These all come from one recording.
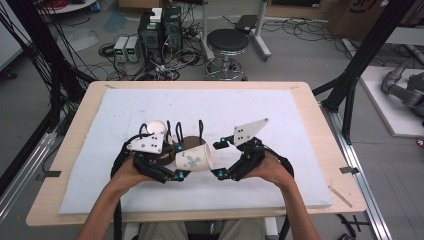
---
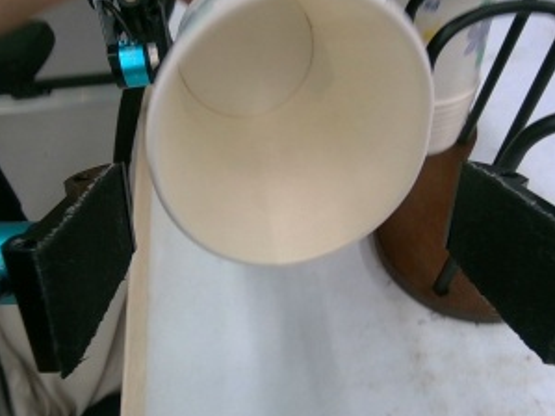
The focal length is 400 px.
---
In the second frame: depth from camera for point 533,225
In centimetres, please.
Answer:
I'd estimate 7.4 cm.
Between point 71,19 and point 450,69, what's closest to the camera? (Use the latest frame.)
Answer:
That's point 450,69.
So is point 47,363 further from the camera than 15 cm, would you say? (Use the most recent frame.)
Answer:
no
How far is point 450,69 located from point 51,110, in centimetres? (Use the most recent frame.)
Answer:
159.3 cm or so.
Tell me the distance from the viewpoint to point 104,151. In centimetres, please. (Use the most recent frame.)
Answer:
It's about 132.5 cm away.
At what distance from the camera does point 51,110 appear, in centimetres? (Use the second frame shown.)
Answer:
Its depth is about 147.6 cm.
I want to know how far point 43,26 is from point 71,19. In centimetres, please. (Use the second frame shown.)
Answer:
Somewhere around 194.6 cm.
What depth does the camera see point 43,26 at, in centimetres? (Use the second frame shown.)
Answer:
Close to 40.1 cm.
